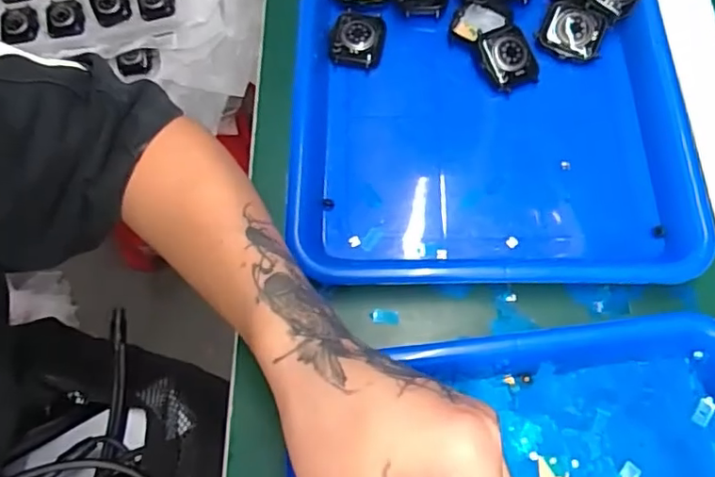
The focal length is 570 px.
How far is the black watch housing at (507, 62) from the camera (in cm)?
39.6
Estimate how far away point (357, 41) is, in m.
0.406
